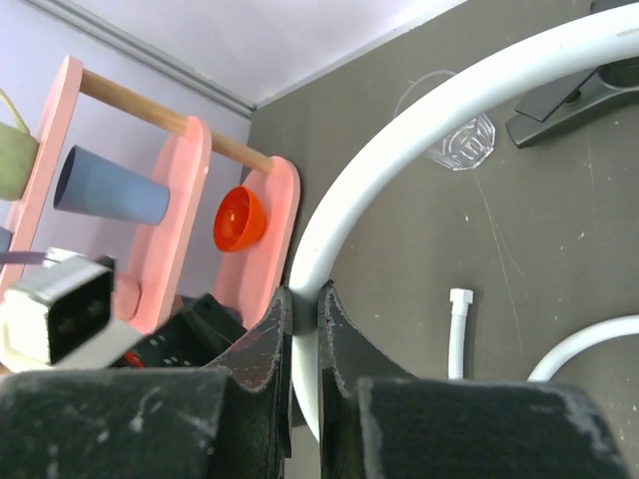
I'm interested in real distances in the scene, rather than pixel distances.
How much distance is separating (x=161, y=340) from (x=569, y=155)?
388 mm

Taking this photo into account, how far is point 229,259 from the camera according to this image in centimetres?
73.0

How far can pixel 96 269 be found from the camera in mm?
201

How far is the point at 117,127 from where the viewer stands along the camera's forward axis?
730mm

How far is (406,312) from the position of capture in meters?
0.459

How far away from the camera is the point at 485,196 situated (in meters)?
0.423

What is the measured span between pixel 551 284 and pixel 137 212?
1.673 feet

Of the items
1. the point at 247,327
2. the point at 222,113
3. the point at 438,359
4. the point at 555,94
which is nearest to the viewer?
the point at 555,94

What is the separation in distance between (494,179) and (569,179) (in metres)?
0.073

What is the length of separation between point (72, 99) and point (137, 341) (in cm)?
35.2

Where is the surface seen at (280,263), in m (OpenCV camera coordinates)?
(-0.063, 0.034, 0.625)

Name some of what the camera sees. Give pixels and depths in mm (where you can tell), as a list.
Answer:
- black fitting (569, 100)
- orange bowl (241, 219): 668 mm

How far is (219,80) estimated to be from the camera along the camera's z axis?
839mm

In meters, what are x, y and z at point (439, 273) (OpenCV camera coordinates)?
(0.135, 0.035, 0.440)

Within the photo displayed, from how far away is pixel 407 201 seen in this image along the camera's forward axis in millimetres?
499

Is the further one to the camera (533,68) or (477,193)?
(477,193)

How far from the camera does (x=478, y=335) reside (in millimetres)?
391
